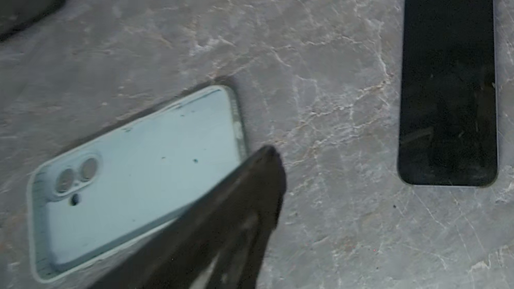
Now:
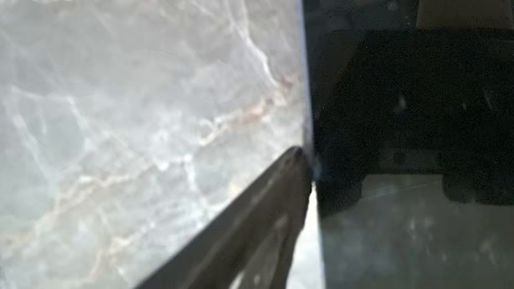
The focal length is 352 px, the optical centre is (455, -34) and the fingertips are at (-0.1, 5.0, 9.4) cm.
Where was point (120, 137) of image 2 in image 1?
[329, 96]
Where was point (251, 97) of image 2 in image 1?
[378, 81]
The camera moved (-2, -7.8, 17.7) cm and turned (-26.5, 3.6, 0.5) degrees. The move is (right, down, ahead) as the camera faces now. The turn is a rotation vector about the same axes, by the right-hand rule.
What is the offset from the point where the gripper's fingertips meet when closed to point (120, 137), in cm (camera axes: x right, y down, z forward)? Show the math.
Match in image 1: (329, 96)
Lens distortion: small
With the camera's turn undone = (329, 96) rotated by (26.5, -3.6, -0.5) degrees = (312, -70)
Disparity in y = -70 − 137 = -207 px
Pixels from centre = -70 − (-34) = -36 px
Depth = (focal length × move down − pixels from centre × move ahead) / disparity = (352 × (-7.8) − (-36) × 17.7) / (-207) = (-2745.6 − (-637.2)) / (-207) = -2108.4 / (-207) = 10.2 cm
Right of the camera ≈ -9.8 cm
Down from the camera ≈ 4.7 cm
From the fingertips = (right, down, depth) − fingertips = (-9.8, 4.7, 10.2) − (-0.1, 5.0, 9.4) = (-9.7, -0.3, 0.8) cm
Would the fingertips close on that exact spot? no
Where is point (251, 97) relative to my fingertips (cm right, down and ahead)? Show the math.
Match in image 1: (378, 81)
Lens distortion: small
With the camera's turn undone = (378, 81) rotated by (26.5, -3.6, -0.5) degrees = (358, -85)
Disparity in y = -85 − 97 = -182 px
Pixels from centre = -85 − (-34) = -51 px
Depth = (focal length × move down − pixels from centre × move ahead) / disparity = (352 × (-7.8) − (-51) × 17.7) / (-182) = (-2745.6 − (-902.7)) / (-182) = -1842.9 / (-182) = 10.1 cm
Right of the camera ≈ -5.8 cm
Down from the camera ≈ 3.6 cm
From the fingertips = (right, down, depth) − fingertips = (-5.8, 3.6, 10.1) − (-0.1, 5.0, 9.4) = (-5.7, -1.4, 0.7) cm
Would the fingertips close on that exact spot? no
